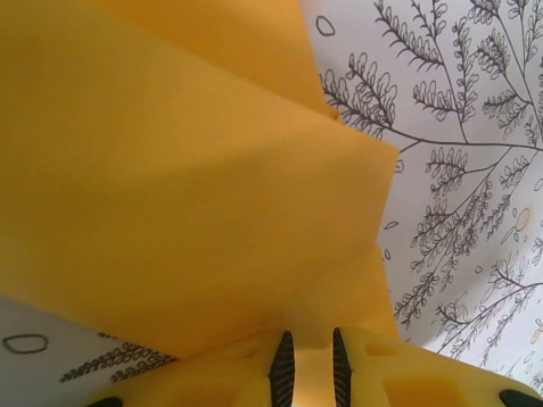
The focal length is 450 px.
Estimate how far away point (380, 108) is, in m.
0.091
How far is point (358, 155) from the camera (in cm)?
8.4
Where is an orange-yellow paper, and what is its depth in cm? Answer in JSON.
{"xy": [129, 185], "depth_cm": 5.9}
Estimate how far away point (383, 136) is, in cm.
9.4
